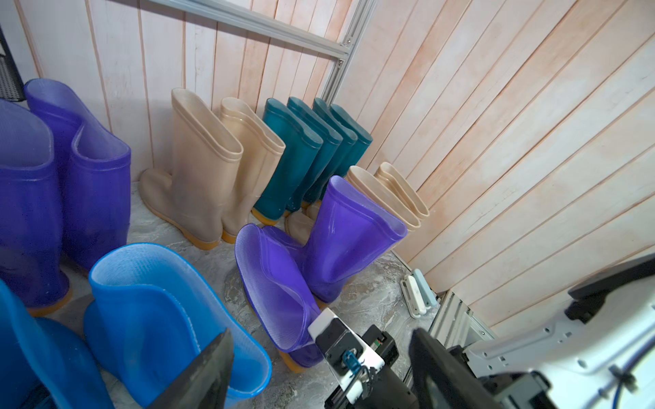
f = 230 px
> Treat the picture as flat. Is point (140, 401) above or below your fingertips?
below
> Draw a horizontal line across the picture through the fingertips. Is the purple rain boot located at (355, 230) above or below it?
above
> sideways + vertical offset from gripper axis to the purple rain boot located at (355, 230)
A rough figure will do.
6 centimeters to the right, 13 centimeters down
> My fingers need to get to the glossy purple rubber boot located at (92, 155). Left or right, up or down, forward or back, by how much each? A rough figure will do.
25 centimeters to the left, 3 centimeters up, 18 centimeters forward
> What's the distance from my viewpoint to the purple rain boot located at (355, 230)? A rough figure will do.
40 centimeters
